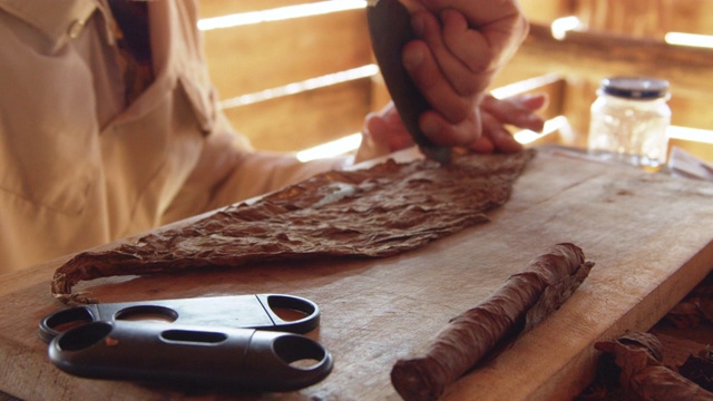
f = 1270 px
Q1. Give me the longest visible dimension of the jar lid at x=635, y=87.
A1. 5.8 centimetres

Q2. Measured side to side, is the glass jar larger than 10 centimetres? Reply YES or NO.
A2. NO

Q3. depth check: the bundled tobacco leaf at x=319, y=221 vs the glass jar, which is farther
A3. the glass jar

